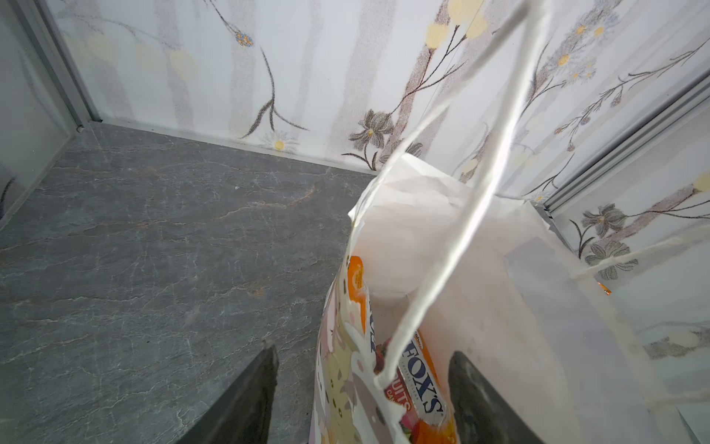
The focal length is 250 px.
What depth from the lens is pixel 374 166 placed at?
2.027 feet

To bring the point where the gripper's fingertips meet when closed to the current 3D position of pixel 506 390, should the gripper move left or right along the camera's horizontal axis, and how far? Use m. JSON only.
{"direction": "right", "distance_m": 0.124}

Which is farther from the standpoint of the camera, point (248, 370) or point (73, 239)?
point (73, 239)

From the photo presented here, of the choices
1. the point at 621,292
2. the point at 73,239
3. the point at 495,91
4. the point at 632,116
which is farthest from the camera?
the point at 621,292

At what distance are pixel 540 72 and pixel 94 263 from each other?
2.605 ft

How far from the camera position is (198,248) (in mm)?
349

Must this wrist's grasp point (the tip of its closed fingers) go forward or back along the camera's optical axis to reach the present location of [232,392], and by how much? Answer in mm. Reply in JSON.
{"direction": "back", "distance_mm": 24}

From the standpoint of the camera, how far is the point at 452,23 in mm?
420

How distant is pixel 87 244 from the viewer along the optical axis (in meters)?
0.305

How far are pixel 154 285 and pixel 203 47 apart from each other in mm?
338

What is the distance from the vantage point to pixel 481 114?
564 millimetres

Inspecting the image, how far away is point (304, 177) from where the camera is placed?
1.634ft

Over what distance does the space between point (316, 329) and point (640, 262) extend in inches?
33.32

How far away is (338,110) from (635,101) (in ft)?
2.370

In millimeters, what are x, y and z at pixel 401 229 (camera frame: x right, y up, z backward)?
(39, -9, -247)

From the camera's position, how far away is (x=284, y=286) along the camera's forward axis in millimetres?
363

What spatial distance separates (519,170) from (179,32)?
81.7cm

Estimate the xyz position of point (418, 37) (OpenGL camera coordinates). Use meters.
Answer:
(0.096, 0.294, -0.428)

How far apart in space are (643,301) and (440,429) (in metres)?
0.739

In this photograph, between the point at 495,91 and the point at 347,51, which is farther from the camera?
the point at 495,91

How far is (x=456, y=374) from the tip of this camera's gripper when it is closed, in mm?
34

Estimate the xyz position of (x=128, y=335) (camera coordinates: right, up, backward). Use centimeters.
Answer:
(-25.9, -11.9, -27.3)

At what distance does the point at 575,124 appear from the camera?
628mm

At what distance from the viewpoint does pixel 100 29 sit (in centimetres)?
35.1

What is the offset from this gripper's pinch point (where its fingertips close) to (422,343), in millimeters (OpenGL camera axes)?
(76, -96, -221)

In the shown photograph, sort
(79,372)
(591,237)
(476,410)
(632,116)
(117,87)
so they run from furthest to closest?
(591,237) > (632,116) > (117,87) > (79,372) > (476,410)

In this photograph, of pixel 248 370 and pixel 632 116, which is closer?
pixel 248 370
